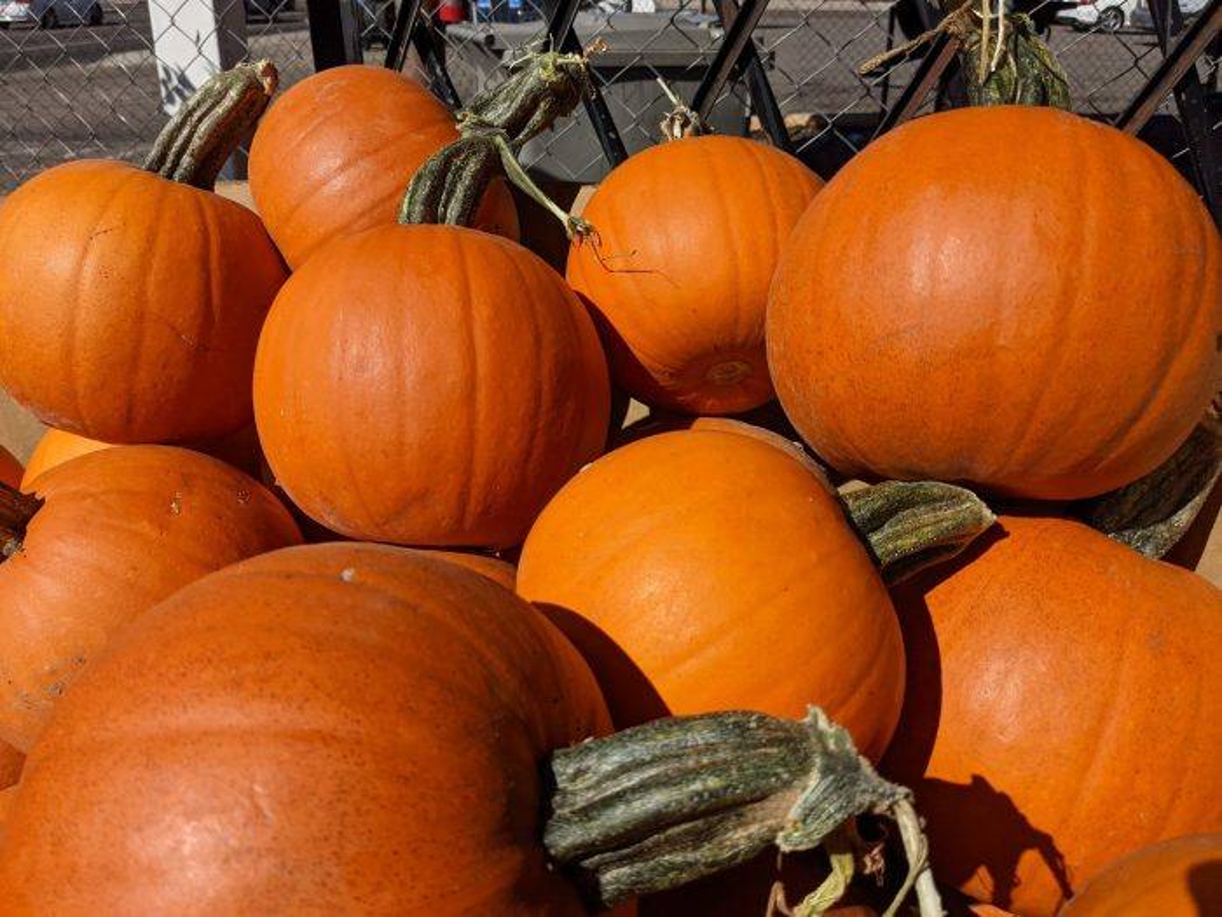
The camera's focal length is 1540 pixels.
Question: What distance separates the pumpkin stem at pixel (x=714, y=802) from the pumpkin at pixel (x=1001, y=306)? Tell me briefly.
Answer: I'd say 32.9 cm.

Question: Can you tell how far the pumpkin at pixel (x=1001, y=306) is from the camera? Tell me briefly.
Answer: Approximately 83.4 cm.

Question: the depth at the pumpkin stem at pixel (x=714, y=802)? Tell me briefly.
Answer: That's 66.9 cm.

